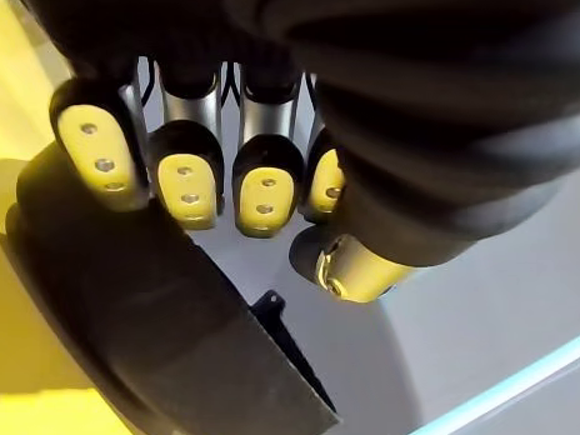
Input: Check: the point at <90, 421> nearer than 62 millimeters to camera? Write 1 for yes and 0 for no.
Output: 0
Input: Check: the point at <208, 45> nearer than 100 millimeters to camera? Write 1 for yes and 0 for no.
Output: 1
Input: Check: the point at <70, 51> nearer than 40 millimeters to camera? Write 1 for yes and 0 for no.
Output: 0
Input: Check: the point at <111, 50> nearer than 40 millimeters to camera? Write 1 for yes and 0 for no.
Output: 0
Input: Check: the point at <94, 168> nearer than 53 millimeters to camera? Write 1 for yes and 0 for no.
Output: 0
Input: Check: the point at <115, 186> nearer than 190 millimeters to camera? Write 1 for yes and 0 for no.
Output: 1
